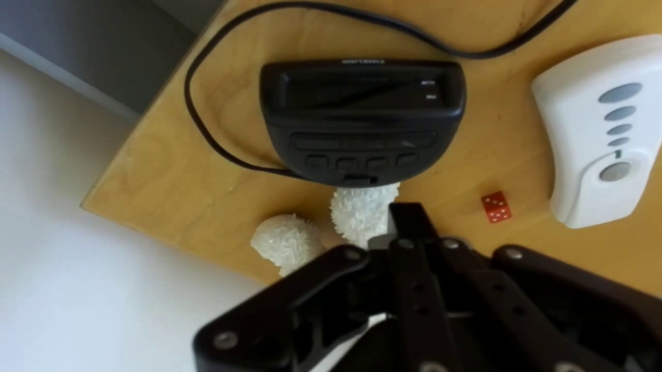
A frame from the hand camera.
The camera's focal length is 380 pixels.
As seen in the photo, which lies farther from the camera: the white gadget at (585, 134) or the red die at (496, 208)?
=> red die
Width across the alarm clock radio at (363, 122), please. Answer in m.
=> 0.091
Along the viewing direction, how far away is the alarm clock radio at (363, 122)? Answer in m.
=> 0.172
